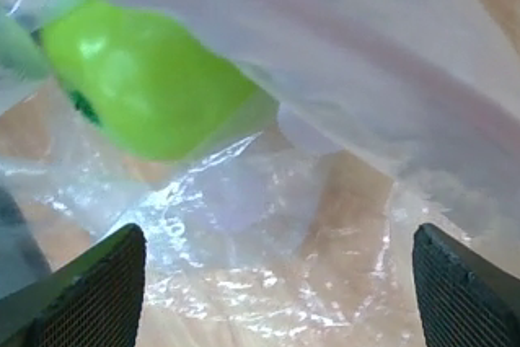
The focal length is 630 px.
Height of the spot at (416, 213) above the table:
0.0 centimetres
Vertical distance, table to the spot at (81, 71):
7.1 centimetres
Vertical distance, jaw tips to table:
7.2 centimetres
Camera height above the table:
18.9 centimetres
